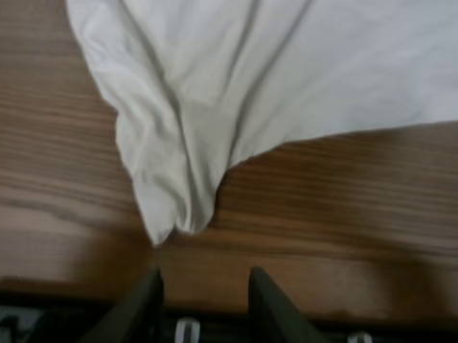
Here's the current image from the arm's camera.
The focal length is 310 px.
Relative to the camera, the white garment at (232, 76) sits at a depth of 11.1 inches.
Getting the TCP in line with the white garment takes 0.8 inches right and 1.0 inches up.
